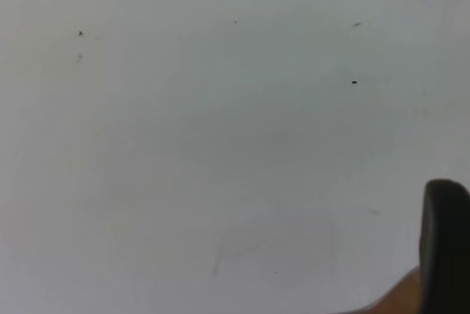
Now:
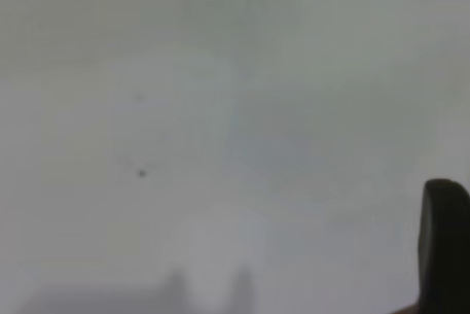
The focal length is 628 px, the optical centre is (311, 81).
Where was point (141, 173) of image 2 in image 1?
[354, 85]
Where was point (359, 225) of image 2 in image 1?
out of view
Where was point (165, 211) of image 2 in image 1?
[371, 117]
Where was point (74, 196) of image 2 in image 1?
[300, 94]
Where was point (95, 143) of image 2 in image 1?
[320, 57]
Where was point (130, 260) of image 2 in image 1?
[339, 150]
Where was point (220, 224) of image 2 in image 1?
[418, 135]
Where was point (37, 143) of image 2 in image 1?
[277, 52]
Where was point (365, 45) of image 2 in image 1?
out of view
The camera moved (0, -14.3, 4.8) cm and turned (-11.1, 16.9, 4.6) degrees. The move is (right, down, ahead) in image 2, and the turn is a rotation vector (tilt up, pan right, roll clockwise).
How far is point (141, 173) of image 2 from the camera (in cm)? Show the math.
Match in image 1: (354, 85)
Lens distortion: small
Without the rotation = (354, 85) rotated by (11.1, -16.9, -4.6) degrees = (160, -36)
Disparity in y = -36 - 173 = -209 px
Pixels from centre = -36 - 81 = -117 px
Depth = (focal length × move down - pixels from centre × move ahead) / disparity = (628 × (-14.3) - (-117) × 4.8) / (-209) = (-8980.4 - (-561.6)) / (-209) = -8418.8 / (-209) = 40.3 cm
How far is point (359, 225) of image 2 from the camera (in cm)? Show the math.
Match in image 1: out of view, so can't triangulate
Depth ≈ 43.0 cm
